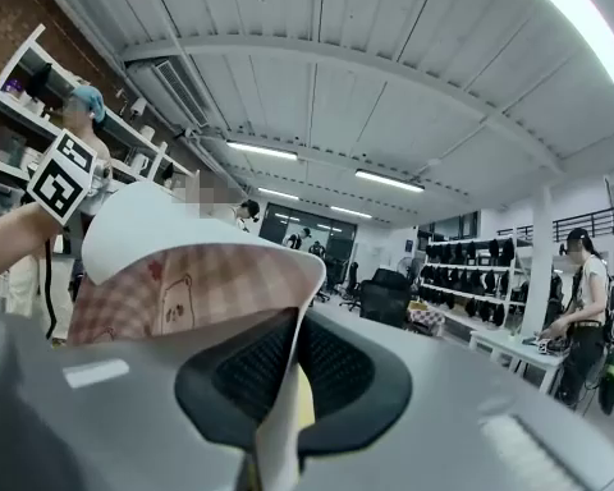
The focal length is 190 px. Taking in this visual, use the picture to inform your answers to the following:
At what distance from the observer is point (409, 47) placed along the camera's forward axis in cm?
87.5

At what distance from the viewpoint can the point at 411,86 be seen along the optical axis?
1.087 metres

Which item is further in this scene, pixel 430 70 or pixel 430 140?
pixel 430 140

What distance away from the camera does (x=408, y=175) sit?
9.091 feet

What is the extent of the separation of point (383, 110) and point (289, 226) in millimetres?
3511

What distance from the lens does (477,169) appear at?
6.583 ft

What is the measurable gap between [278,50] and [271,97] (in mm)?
844

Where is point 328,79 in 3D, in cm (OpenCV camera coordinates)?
(21.1, -155.6, 141.6)

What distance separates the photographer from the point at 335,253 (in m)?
4.795

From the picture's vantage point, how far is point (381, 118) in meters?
1.760

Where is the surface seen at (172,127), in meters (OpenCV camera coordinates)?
(-2.087, -1.742, 2.223)

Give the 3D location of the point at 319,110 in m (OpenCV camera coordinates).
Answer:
(0.148, -1.545, 1.882)

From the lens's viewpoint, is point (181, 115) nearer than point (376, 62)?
No

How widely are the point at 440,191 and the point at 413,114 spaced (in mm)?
1734

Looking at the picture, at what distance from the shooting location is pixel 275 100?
72.52 inches

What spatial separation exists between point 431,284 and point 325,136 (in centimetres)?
297.3

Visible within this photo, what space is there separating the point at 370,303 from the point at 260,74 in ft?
8.110

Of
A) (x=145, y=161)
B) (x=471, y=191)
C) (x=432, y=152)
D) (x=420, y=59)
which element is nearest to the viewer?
(x=420, y=59)

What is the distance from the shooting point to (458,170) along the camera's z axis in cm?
221.7

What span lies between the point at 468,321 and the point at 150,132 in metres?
4.554

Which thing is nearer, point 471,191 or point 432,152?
point 432,152

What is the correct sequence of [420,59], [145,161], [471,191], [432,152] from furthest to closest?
[471,191] → [432,152] → [145,161] → [420,59]

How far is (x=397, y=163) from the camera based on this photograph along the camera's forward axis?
2.548 m
